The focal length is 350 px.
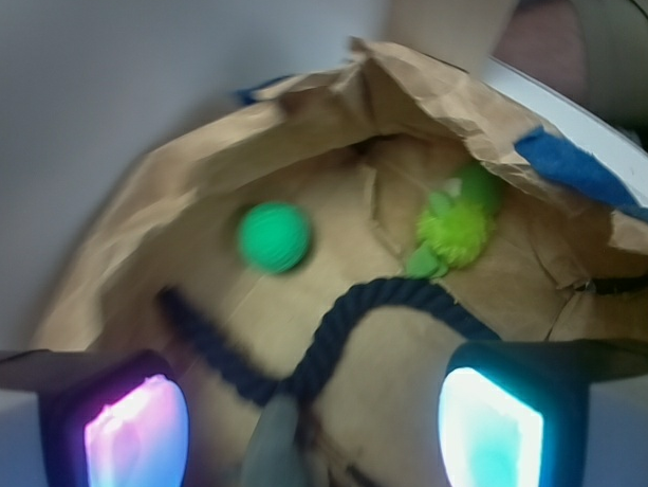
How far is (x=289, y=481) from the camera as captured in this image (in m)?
0.14

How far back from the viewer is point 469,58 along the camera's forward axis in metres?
0.23

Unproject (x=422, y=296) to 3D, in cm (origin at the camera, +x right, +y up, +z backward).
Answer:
(5.3, -2.9, -19.1)

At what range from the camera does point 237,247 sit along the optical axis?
21.0 centimetres

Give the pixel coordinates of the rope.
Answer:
(330,331)

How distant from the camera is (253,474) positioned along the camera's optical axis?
145mm

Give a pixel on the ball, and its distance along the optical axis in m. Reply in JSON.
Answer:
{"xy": [274, 236], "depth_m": 0.190}

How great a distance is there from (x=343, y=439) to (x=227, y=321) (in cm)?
9.4

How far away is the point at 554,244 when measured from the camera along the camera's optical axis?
0.20 meters

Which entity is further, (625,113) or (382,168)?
(625,113)

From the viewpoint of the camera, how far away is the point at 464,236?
18.2cm

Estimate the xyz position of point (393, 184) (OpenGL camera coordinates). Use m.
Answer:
(0.043, 0.036, -0.218)

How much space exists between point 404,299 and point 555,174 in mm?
97

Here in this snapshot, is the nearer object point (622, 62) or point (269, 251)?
point (269, 251)

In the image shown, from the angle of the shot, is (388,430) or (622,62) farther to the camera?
(622,62)

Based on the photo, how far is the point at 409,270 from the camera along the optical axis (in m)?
0.19

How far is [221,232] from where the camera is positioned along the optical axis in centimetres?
20.2

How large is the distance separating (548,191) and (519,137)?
22mm

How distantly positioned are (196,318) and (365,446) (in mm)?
117
